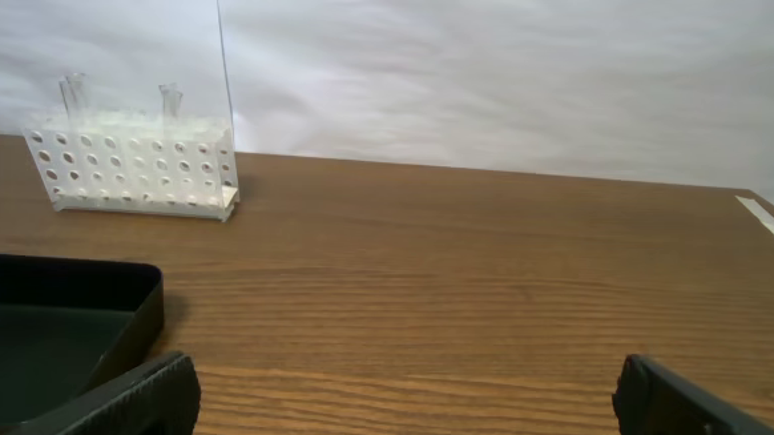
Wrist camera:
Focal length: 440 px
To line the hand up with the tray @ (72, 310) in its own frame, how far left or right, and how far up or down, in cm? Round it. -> 26 cm left, 13 cm down.
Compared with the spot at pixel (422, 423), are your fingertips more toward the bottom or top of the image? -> Top.
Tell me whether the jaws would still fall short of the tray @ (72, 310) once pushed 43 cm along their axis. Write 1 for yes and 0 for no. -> 0
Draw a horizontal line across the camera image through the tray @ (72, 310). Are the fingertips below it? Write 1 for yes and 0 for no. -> 1.
